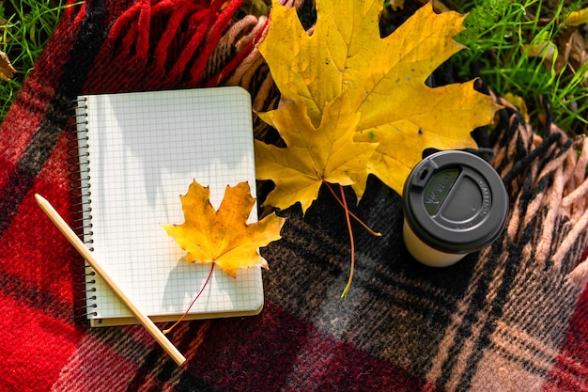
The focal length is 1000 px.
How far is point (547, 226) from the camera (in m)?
0.89
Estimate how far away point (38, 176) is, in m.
0.87
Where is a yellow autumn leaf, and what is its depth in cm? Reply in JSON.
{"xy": [224, 229], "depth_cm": 83.8}
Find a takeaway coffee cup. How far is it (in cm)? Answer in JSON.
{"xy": [452, 207], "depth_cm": 82.3}
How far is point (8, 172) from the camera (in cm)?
87.2
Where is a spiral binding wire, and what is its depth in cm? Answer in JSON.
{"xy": [82, 206], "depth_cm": 86.8}
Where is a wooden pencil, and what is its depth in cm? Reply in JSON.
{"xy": [110, 280], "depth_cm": 84.4}
